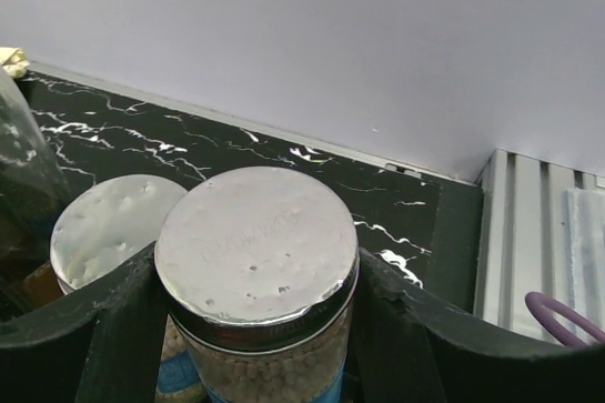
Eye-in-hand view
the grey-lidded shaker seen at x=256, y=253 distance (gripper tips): 3.5 centimetres.
